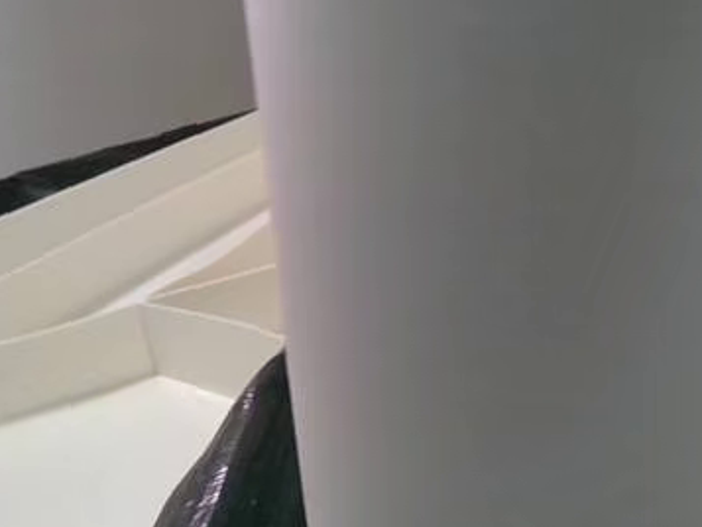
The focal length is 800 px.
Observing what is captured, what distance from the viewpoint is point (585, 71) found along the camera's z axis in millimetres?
41

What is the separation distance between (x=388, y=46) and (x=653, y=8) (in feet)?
0.046

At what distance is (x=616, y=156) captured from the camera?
0.042 metres

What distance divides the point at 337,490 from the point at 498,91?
30 mm

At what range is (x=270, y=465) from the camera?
0.063m

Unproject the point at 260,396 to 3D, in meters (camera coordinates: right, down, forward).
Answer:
(-0.007, 0.011, 0.068)

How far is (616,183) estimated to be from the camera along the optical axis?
0.043 meters

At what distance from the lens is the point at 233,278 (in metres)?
0.353

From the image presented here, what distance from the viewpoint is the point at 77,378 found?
31.3 centimetres

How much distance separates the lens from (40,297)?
0.345 metres

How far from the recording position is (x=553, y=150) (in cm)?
4.3

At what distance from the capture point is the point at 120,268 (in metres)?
0.370

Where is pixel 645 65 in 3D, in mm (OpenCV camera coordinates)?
(15, -10, 40)

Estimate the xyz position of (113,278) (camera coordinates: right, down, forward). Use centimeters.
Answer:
(-10.3, 0.7, 36.5)
